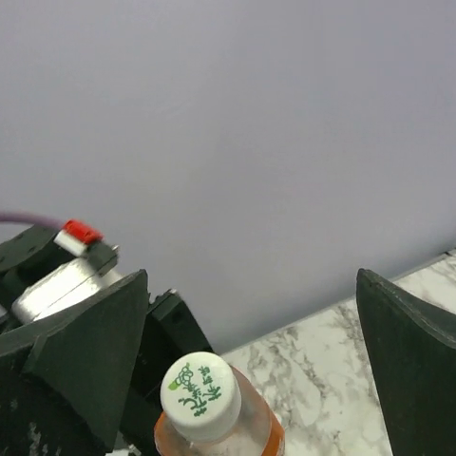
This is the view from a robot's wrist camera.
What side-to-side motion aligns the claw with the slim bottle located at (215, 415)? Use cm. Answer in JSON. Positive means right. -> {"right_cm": -1.3}
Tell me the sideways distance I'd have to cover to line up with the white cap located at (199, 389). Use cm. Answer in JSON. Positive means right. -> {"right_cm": -1.9}
